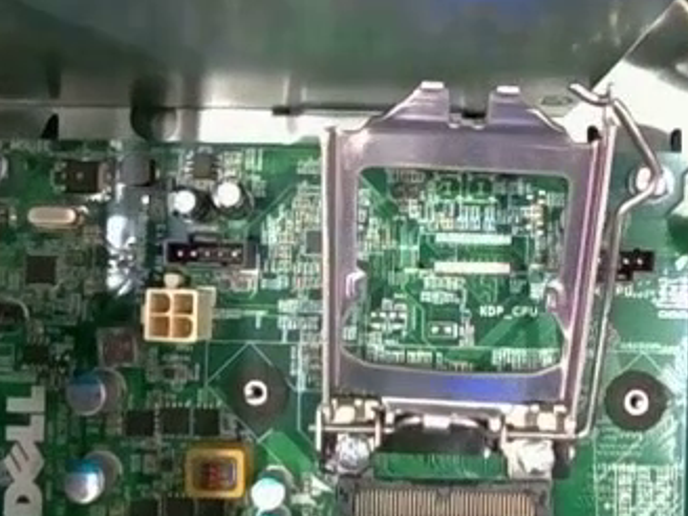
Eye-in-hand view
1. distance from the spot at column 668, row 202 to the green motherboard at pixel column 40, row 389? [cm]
It comes to 13.0 centimeters.
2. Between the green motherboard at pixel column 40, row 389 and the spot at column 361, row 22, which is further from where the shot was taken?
Probably the green motherboard at pixel column 40, row 389.
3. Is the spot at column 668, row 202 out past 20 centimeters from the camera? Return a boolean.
false
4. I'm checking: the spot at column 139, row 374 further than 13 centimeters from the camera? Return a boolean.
true
